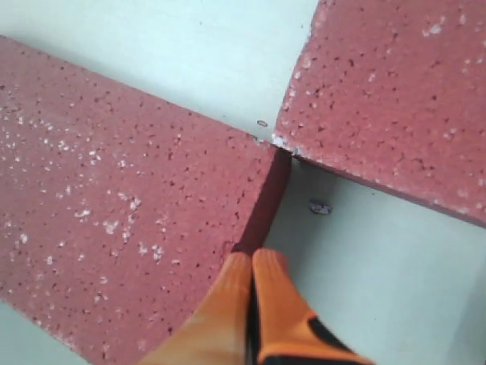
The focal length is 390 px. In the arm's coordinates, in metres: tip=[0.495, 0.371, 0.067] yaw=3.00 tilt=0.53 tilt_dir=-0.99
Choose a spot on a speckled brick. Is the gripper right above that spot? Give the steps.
Speckled brick: pixel (129, 192)
Where the gripper would land: (311, 245)
Gap right in the image ~ -0.068 m
Gap up in the image ~ 0.026 m
Image right, in the arm's axes = (cos(yaw), sin(yaw)) = (cos(3.00), sin(3.00)) = (-0.990, 0.141)
Image up, in the arm's axes = (-sin(yaw), cos(yaw)) = (-0.141, -0.990)
Move = gap right * image right + gap up * image up = -0.068 * (-0.990, 0.141) + 0.026 * (-0.141, -0.990) = (0.064, -0.035) m
New position = tip + move = (0.495, 0.371) + (0.064, -0.035) = (0.559, 0.336) m
Length of the move = sqrt(0.064**2 + (-0.035)**2) = 0.073 m
Lined up (within 0.02 m)? 0.073 >= 0.02, so no
